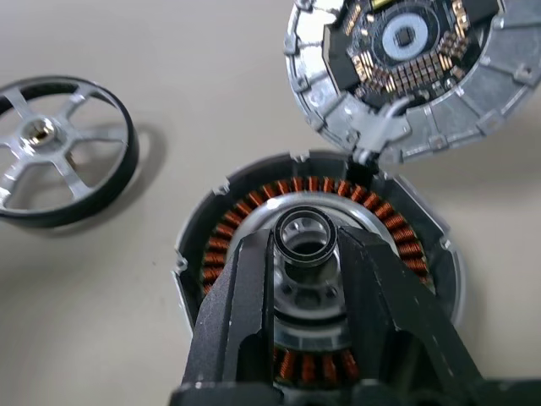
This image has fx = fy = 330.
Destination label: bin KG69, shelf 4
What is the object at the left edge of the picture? A spoked rotor wheel
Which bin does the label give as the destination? The label gives bin KG69.
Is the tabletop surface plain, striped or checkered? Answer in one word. Plain
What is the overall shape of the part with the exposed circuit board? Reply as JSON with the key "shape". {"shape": "round"}
Which object lies further away from the lens, the point at column 514, row 38 or the spoked rotor at column 62, row 152? spoked rotor at column 62, row 152
How far back from the lens is the motor housing at column 317, row 280 (millimetres)? Number only. 100
